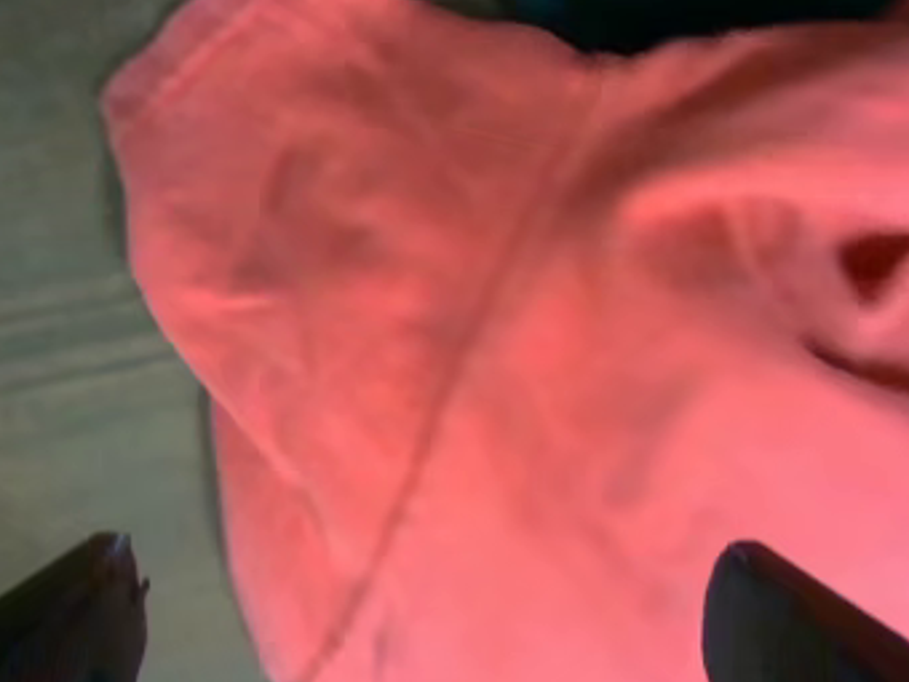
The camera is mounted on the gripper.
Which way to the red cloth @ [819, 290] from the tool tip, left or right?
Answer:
Right.
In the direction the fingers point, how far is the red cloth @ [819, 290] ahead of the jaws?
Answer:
147 mm.
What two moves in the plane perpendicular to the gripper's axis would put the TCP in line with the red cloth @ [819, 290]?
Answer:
Right 111 mm and down 36 mm.
